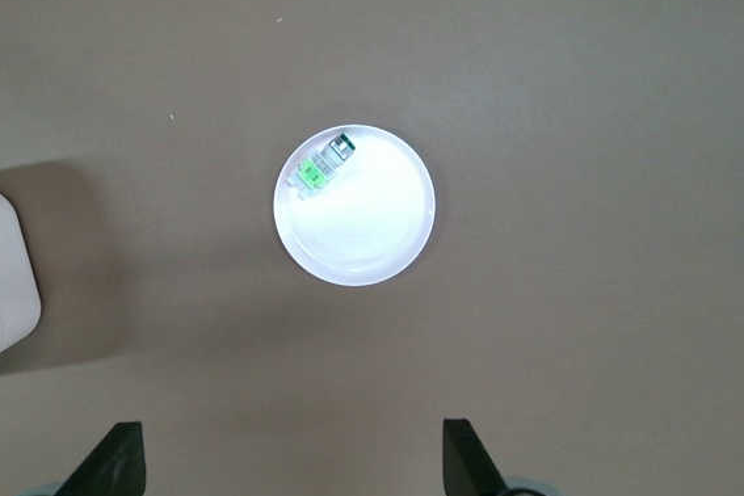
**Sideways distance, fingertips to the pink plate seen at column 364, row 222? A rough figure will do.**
About 2 inches right, I think.

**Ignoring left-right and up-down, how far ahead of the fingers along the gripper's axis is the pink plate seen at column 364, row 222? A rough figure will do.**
The pink plate seen at column 364, row 222: 17 inches.

